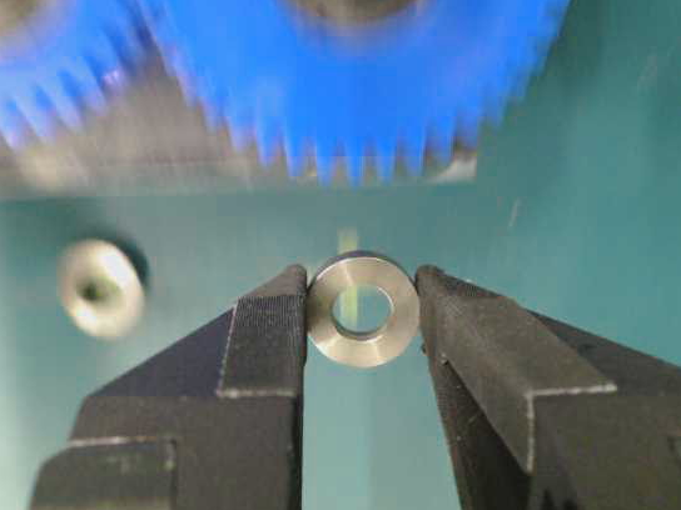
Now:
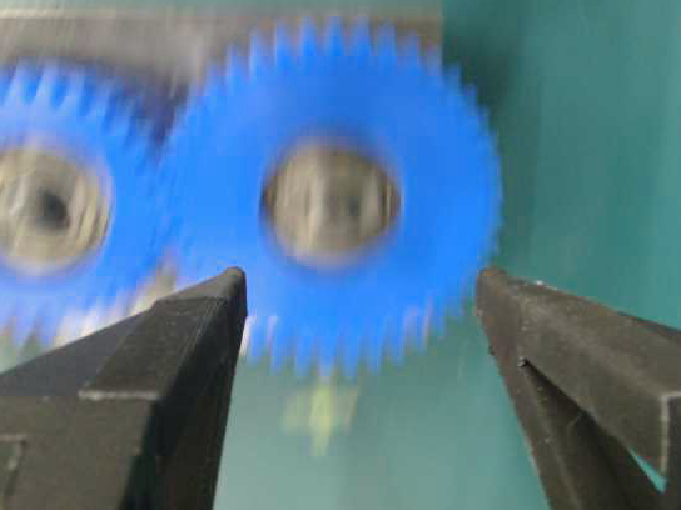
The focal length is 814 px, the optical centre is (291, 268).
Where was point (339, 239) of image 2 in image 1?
[369, 6]
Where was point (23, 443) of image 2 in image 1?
on the gripper
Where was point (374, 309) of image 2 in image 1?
[412, 100]
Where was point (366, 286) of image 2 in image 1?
[401, 70]
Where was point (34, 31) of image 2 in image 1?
out of view
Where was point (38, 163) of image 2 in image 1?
out of view
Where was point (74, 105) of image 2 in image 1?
out of view
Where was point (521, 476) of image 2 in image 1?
hidden
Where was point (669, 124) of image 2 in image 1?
out of view
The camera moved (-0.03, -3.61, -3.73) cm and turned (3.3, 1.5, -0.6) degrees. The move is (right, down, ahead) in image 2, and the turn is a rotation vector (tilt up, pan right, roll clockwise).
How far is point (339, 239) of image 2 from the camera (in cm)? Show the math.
Same point in image 1: (369, 6)
Lens distortion: small
With the camera's turn undone = (369, 6) rotated by (-3.3, -1.5, 0.6) degrees = (349, 58)
Disparity in y = 58 - 239 = -181 px
Pixels from centre = 58 - 268 = -210 px
Depth = (focal length × move down - pixels from centre × move ahead) / disparity = (814 × (-3.61) - (-210) × (-3.73)) / (-181) = (-2938.54 - 783.3) / (-181) = -3721.84 / (-181) = 20.6 cm
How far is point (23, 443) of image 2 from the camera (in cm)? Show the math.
Same point in image 1: it moves with the camera, so can't triangulate
Depth ≈ 7.8 cm
